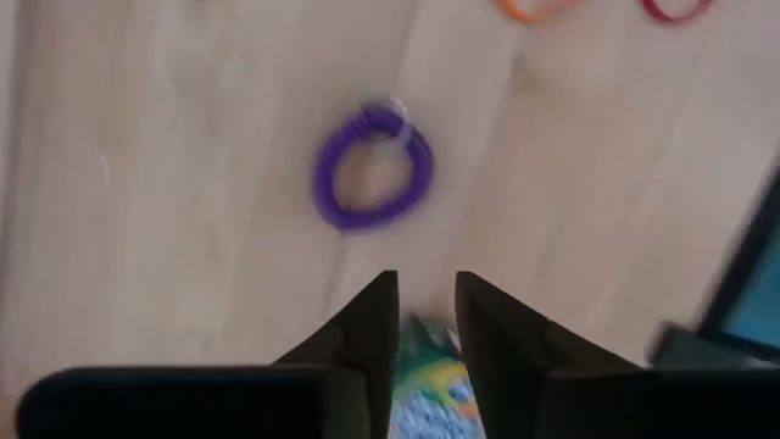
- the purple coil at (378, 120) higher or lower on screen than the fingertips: Higher.
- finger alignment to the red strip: 104 millimetres to the right, 81 millimetres up.
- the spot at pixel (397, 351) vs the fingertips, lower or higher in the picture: Lower.
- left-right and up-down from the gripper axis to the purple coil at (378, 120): 16 millimetres to the left, 40 millimetres up.
